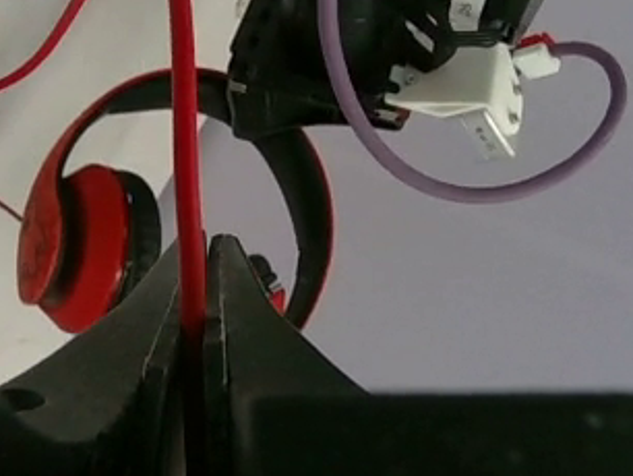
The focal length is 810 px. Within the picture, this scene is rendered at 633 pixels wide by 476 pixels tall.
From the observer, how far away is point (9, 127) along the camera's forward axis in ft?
1.914

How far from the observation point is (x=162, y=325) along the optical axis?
0.104 metres

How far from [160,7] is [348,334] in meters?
0.327

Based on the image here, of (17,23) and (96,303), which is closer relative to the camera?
(96,303)

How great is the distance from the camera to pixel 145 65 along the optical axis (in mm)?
691

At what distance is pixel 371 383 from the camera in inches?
27.79

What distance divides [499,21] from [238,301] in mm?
257

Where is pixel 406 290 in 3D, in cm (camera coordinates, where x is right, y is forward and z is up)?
(7.7, 72.2, -4.4)

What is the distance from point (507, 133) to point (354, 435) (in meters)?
0.392

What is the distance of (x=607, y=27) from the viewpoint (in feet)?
2.438

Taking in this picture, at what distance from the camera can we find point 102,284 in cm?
38.1

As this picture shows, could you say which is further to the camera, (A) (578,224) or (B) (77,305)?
(A) (578,224)

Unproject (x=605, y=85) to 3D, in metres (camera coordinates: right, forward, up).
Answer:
(0.253, 0.727, 0.135)

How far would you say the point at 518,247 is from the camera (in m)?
0.708

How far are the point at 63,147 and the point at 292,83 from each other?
12.6cm

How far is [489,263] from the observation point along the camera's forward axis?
711mm

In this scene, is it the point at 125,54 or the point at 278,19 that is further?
the point at 125,54
